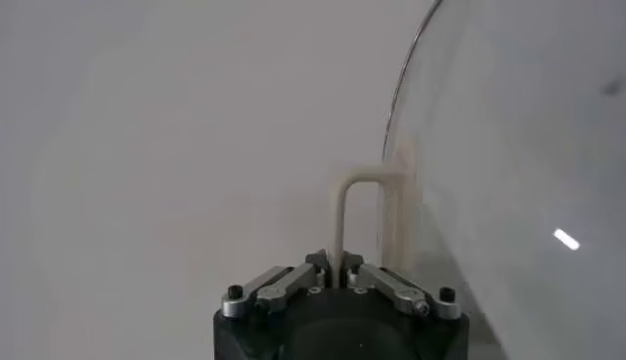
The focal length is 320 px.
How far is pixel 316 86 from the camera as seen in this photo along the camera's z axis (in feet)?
1.286

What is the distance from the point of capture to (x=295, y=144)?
15.64 inches

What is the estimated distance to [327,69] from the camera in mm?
390

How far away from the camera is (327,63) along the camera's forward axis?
39.0 centimetres

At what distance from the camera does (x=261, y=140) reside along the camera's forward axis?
399 millimetres

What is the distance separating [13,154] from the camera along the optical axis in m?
0.407

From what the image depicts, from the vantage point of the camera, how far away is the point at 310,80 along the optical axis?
15.42 inches

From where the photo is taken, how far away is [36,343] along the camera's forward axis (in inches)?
16.60
